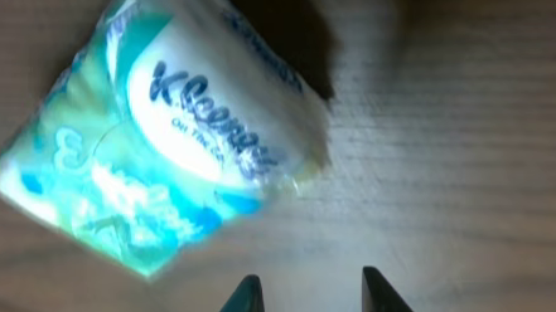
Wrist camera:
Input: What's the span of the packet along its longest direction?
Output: 65 mm
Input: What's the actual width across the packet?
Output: 45 mm
